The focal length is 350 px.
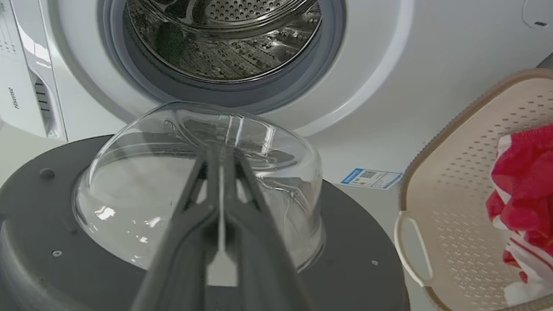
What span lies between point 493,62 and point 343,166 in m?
0.315

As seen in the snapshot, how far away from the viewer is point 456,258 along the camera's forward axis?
0.584 meters

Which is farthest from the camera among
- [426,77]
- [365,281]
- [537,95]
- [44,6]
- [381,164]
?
[381,164]

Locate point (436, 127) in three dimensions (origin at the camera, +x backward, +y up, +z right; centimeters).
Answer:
(-67.3, 5.0, 27.6)

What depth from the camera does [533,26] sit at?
0.505 metres

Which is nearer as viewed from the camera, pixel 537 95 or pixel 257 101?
pixel 537 95

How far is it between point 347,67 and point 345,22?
7.9 cm

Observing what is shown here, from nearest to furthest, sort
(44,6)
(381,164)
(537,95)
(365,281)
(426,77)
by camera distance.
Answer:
(365,281)
(44,6)
(537,95)
(426,77)
(381,164)

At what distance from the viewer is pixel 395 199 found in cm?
88.2

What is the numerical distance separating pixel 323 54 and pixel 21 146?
120.6 cm

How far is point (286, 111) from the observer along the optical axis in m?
0.639

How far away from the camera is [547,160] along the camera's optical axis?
48.0 centimetres

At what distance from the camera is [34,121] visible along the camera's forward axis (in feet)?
1.896

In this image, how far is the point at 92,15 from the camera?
0.434 metres

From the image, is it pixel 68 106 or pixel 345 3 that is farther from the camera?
pixel 68 106

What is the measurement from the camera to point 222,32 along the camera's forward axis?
2.897ft

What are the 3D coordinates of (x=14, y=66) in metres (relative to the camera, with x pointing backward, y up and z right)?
(-0.477, 0.136, -0.401)

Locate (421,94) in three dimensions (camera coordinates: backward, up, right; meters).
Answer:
(-0.598, 0.096, 0.224)

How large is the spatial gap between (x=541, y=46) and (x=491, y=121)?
126mm

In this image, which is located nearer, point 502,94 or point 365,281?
point 365,281

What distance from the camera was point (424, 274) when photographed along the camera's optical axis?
55.8cm

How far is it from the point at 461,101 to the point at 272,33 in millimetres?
442

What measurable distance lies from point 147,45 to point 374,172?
52.6 cm
